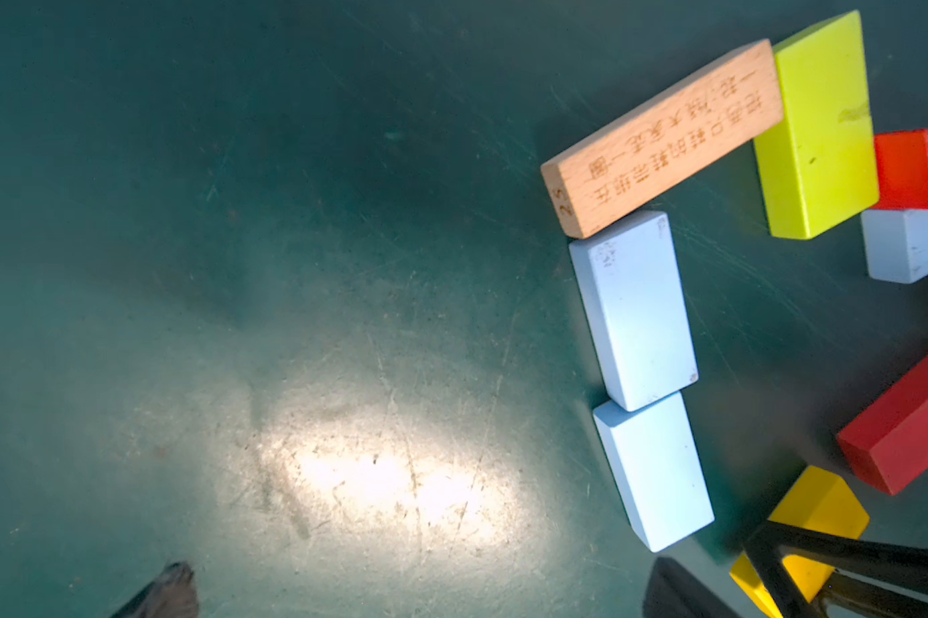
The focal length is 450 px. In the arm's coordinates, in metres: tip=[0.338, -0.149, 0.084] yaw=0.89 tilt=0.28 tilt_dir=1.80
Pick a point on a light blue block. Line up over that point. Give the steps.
Light blue block: pixel (623, 260)
Spot straight below the gripper: (391, 396)
Error right in the image ≈ 0.076 m
Error up in the image ≈ 0.046 m
Image right, in the arm's axes = (cos(yaw), sin(yaw)) = (cos(0.89), sin(0.89)) = (0.629, 0.777)
Image up, in the arm's axes = (-sin(yaw), cos(yaw)) = (-0.777, 0.629)
Move = error right · image right + error up · image up = 0.076 · (0.629, 0.777) + 0.046 · (-0.777, 0.629) = (0.012, 0.088) m
Target = tip + move = (0.338, -0.149) + (0.012, 0.088) = (0.350, -0.061) m
Length of the move = √(0.012² + 0.088²) = 0.089 m
Lined up before the move (within 0.02 m)? 0.089 ≥ 0.02, so no
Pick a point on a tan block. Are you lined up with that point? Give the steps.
Tan block: pixel (721, 107)
Spot straight below the gripper: (391, 396)
Error right in the image ≈ 0.103 m
Error up in the image ≈ 0.090 m
Image right, in the arm's axes = (cos(yaw), sin(yaw)) = (cos(0.89), sin(0.89)) = (0.629, 0.777)
Image up, in the arm's axes = (-sin(yaw), cos(yaw)) = (-0.777, 0.629)
Move = error right · image right + error up · image up = 0.103 · (0.629, 0.777) + 0.090 · (-0.777, 0.629) = (-0.005, 0.137) m
Target = tip + move = (0.338, -0.149) + (-0.005, 0.137) = (0.333, -0.012) m
Length of the move = √((-0.005)² + 0.137²) = 0.137 m
Lined up (within 0.02 m)? 0.137 ≥ 0.02, so no
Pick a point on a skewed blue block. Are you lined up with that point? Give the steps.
Skewed blue block: pixel (650, 448)
Spot straight below the gripper: (391, 396)
Error right in the image ≈ 0.094 m
Error up in the image ≈ -0.021 m
Image right, in the arm's axes = (cos(yaw), sin(yaw)) = (cos(0.89), sin(0.89)) = (0.629, 0.777)
Image up, in the arm's axes = (-sin(yaw), cos(yaw)) = (-0.777, 0.629)
Move = error right · image right + error up · image up = 0.094 · (0.629, 0.777) + (-0.021) · (-0.777, 0.629) = (0.075, 0.060) m
Target = tip + move = (0.338, -0.149) + (0.075, 0.060) = (0.413, -0.089) m
Length of the move = √(0.075² + 0.060²) = 0.096 m
Lined up (within 0.02 m)? 0.096 ≥ 0.02, so no
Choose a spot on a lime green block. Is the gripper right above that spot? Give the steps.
Lime green block: pixel (815, 155)
Spot straight below the gripper: (391, 396)
Error right in the image ≈ 0.140 m
Error up in the image ≈ 0.077 m
Image right, in the arm's axes = (cos(yaw), sin(yaw)) = (cos(0.89), sin(0.89)) = (0.629, 0.777)
Image up, in the arm's axes = (-sin(yaw), cos(yaw)) = (-0.777, 0.629)
Move = error right · image right + error up · image up = 0.140 · (0.629, 0.777) + 0.077 · (-0.777, 0.629) = (0.028, 0.157) m
Target = tip + move = (0.338, -0.149) + (0.028, 0.157) = (0.366, 0.008) m
Length of the move = √(0.028² + 0.157²) = 0.159 m
Lined up (within 0.02 m)? 0.159 ≥ 0.02, so no
